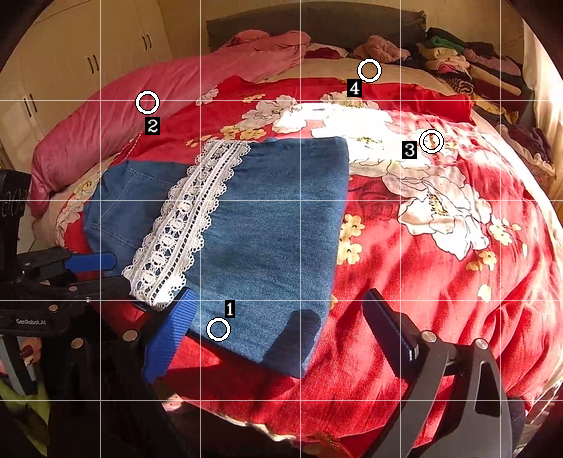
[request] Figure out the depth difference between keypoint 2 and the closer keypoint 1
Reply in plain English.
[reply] Roughly 0.315 m farther from the camera.
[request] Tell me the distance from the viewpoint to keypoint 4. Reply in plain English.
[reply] 0.792 m from the camera.
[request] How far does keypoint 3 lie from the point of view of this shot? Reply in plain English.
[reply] That's 0.272 m.
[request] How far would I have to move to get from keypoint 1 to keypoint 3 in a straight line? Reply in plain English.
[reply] 0.395 m or so.
